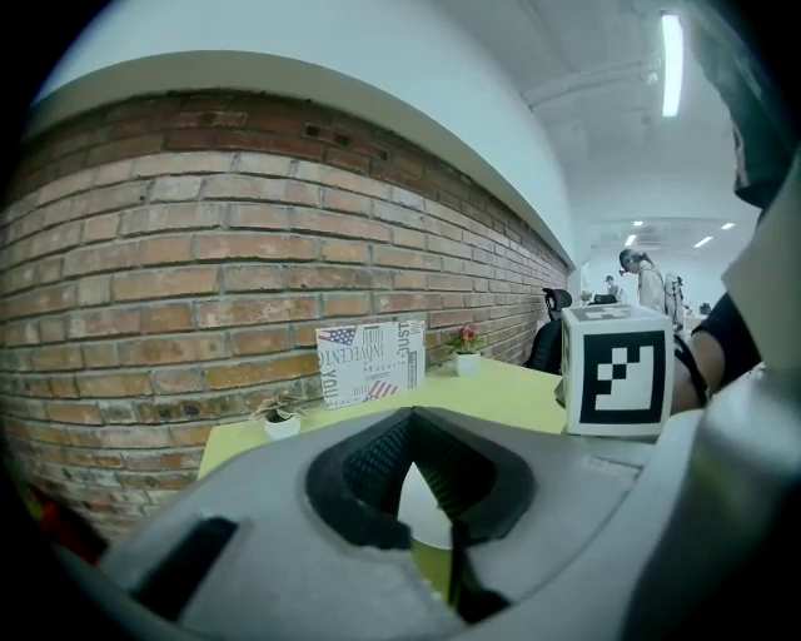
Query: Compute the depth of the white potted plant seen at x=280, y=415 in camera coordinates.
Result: About 23.2 centimetres.
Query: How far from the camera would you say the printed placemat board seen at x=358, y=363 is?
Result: About 38.5 centimetres.
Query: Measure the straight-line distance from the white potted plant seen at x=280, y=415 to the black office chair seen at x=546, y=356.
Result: About 94.6 centimetres.
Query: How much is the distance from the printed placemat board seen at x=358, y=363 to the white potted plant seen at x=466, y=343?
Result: About 30.0 centimetres.
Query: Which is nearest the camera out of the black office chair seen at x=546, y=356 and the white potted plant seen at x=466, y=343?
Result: The white potted plant.
